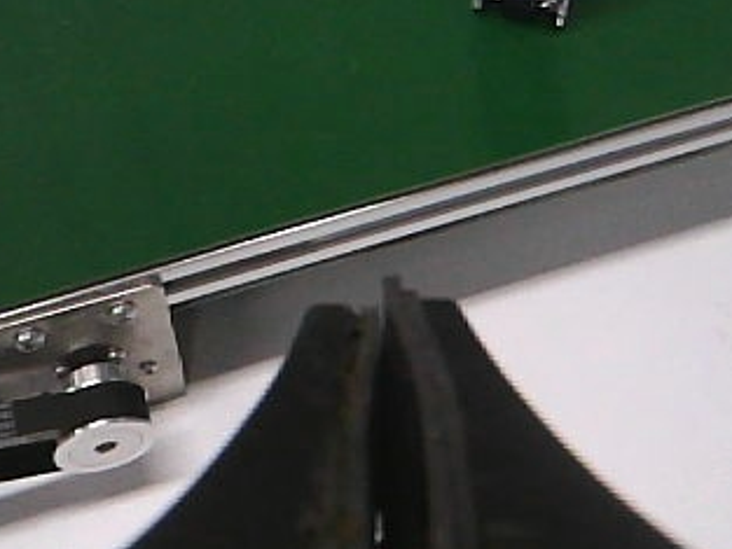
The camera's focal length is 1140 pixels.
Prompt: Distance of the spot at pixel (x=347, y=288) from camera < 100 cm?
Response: yes

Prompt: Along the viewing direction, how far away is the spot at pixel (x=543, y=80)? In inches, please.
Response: 13.5 in

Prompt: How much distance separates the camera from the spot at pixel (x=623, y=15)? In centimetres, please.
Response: 35.5 cm

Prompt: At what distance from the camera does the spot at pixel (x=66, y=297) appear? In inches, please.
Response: 12.2 in

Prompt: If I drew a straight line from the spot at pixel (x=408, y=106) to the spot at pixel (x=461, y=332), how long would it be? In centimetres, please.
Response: 23.2 cm

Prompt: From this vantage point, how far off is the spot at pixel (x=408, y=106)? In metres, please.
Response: 0.339 m

